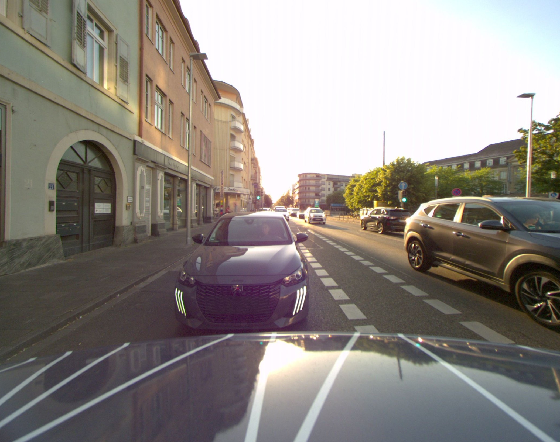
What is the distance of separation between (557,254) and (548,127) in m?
17.6

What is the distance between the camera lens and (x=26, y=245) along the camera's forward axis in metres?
5.09

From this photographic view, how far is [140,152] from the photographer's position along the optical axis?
913cm

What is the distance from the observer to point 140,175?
29.9 ft

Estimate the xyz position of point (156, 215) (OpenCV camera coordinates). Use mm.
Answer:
(-5434, -246, 10719)

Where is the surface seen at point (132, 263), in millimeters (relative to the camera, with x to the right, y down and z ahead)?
(-4026, 1162, 6659)

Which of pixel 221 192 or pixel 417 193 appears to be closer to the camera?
pixel 417 193

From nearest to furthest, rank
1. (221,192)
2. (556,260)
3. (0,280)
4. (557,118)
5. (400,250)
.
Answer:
(556,260)
(0,280)
(400,250)
(557,118)
(221,192)

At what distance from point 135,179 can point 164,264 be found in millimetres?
4094

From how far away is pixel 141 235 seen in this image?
9378 mm

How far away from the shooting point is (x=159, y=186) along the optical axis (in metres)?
10.8

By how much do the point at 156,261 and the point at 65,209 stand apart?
2634mm

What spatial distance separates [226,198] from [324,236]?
1108 inches

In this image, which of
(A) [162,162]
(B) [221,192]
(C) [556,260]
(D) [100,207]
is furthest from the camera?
(B) [221,192]

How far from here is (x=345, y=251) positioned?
9.00 meters

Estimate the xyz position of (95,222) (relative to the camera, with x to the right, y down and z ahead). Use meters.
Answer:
(-5.70, 0.04, 7.49)

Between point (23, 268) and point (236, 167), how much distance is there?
36061 mm

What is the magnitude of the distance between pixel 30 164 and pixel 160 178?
5.81m

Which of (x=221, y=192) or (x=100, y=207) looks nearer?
(x=100, y=207)

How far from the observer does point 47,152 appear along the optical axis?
5452 mm

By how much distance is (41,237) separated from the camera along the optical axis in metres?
5.45

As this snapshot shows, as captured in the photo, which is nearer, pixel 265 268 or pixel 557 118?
pixel 265 268

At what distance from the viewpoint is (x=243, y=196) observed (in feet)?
143
